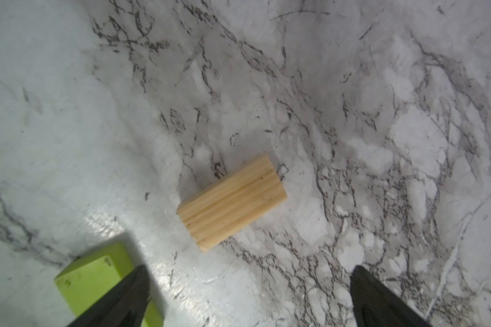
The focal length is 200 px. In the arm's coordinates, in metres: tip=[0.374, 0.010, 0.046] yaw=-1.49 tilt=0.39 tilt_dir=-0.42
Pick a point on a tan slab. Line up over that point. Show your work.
Tan slab: pixel (232, 205)
Spot straight below the gripper: (233, 234)
Error right in the image ≈ -0.002 m
Error up in the image ≈ 0.023 m
Image right, in the arm's axes = (cos(yaw), sin(yaw)) = (cos(-1.49), sin(-1.49)) = (0.081, -0.997)
Image up, in the arm's axes = (-sin(yaw), cos(yaw)) = (0.997, 0.081)
Move = error right · image right + error up · image up = -0.002 · (0.081, -0.997) + 0.023 · (0.997, 0.081) = (0.023, 0.004) m
Goal = tip + move = (0.374, 0.010) + (0.023, 0.004) = (0.397, 0.014) m
Length of the move = √(0.023² + 0.004²) = 0.023 m
Lined up before moving (within 0.02 m)? 0.023 ≥ 0.02, so no
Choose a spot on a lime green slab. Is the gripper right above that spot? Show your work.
Lime green slab: pixel (93, 277)
Spot straight below the gripper: (233, 234)
Error right in the image ≈ -0.077 m
Error up in the image ≈ -0.009 m
Image right, in the arm's axes = (cos(yaw), sin(yaw)) = (cos(-1.49), sin(-1.49)) = (0.081, -0.997)
Image up, in the arm's axes = (-sin(yaw), cos(yaw)) = (0.997, 0.081)
Move = error right · image right + error up · image up = -0.077 · (0.081, -0.997) + (-0.009) · (0.997, 0.081) = (-0.015, 0.076) m
Goal = tip + move = (0.374, 0.010) + (-0.015, 0.076) = (0.359, 0.086) m
Length of the move = √((-0.015)² + 0.076²) = 0.077 m
Lined up (within 0.02 m)? 0.077 ≥ 0.02, so no
